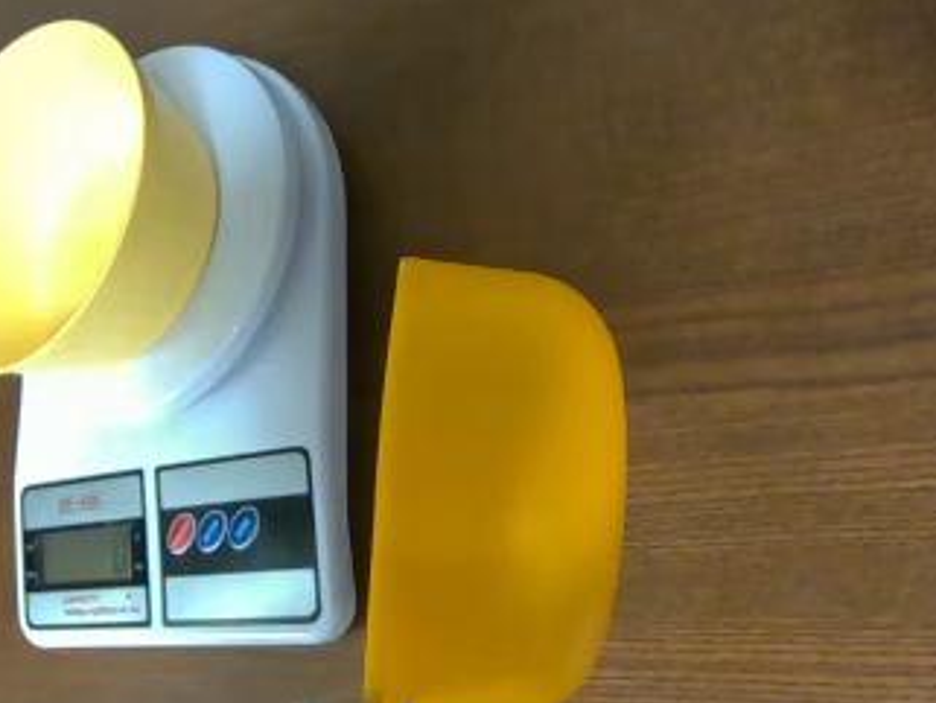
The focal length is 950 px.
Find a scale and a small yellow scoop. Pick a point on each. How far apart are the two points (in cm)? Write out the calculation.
Scale: at (179, 450), depth ≈ 33.1 cm
Small yellow scoop: at (497, 535), depth ≈ 9.8 cm
Gap across the image ≈ 8.4 cm
Depth gap = 33.1 - 9.8 = 23.3 cm
Straight-line distance = √(gap across the image² + depth gap²) = √(8.4² + 23.3²) = 24.8 cm
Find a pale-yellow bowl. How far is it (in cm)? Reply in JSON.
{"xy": [62, 223], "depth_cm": 35.8}
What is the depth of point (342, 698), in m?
0.305
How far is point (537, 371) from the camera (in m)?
0.102
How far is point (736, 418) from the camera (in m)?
0.257
